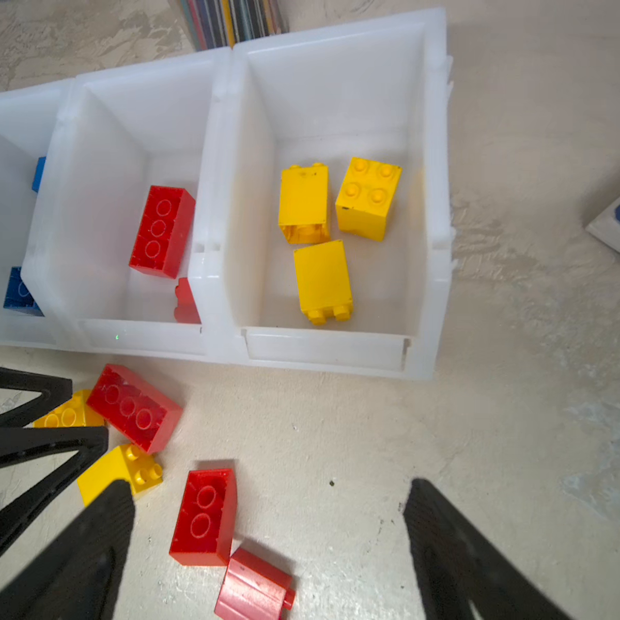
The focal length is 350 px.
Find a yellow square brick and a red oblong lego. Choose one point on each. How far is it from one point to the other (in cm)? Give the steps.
Yellow square brick: at (370, 184), depth ≈ 21.4 cm
Red oblong lego: at (136, 407), depth ≈ 25.0 cm
Offset across the image ≈ 20.9 cm
Depth offset = 25.0 - 21.4 = 3.6 cm
Distance = √(offset across the image² + depth offset²) = √(20.9² + 3.6²) = 21.2 cm
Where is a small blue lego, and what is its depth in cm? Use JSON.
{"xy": [18, 300], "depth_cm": 27.2}
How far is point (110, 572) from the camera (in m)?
0.083
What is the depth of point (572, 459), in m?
0.194
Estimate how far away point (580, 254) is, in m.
0.211
